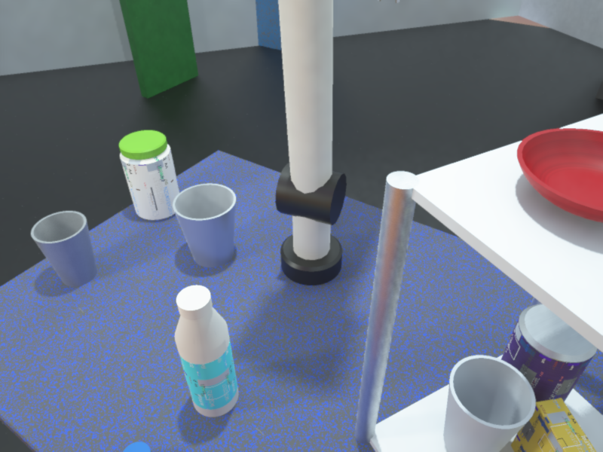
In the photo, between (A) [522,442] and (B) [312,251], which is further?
(B) [312,251]

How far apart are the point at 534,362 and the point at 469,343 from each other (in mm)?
151

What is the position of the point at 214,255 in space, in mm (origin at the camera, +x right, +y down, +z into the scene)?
(-123, 42, 657)

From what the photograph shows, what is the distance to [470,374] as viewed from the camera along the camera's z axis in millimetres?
445

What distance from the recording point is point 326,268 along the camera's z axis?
62.6 cm

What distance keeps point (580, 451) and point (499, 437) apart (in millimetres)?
61

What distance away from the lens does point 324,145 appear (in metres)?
0.52

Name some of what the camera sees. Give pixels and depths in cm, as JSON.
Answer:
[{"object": "bottle", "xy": [205, 352], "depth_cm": 42.7}, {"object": "cup", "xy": [488, 401], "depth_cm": 45.8}]

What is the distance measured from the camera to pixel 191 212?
0.68 metres

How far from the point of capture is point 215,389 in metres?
0.47

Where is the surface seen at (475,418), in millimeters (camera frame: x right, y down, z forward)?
(145, 160, 388)

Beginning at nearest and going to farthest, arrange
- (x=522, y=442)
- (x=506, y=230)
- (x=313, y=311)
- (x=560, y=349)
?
(x=506, y=230) → (x=560, y=349) → (x=522, y=442) → (x=313, y=311)

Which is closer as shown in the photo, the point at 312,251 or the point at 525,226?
the point at 525,226

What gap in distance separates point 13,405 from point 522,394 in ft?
1.71

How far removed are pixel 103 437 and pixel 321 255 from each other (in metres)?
0.33

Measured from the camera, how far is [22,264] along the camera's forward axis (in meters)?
1.79

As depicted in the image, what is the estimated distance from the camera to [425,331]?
0.58 meters

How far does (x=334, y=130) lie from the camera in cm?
262.6
